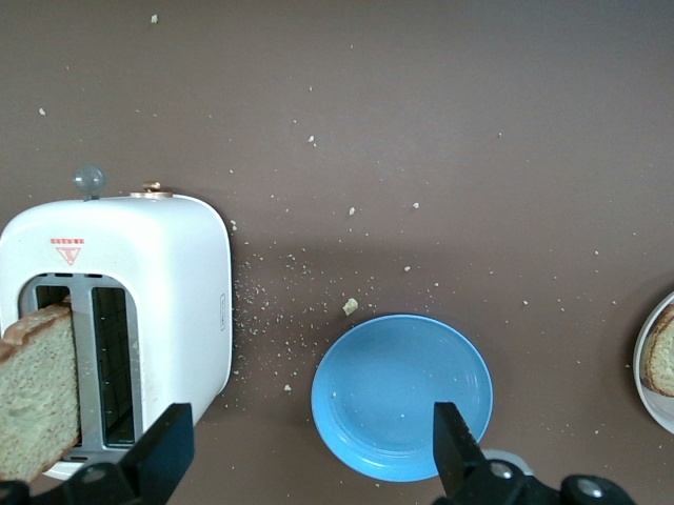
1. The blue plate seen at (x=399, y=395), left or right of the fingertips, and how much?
right 3.0 inches
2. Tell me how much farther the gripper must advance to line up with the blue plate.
11.4 inches
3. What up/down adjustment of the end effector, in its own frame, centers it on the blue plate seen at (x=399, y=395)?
down 4.8 inches
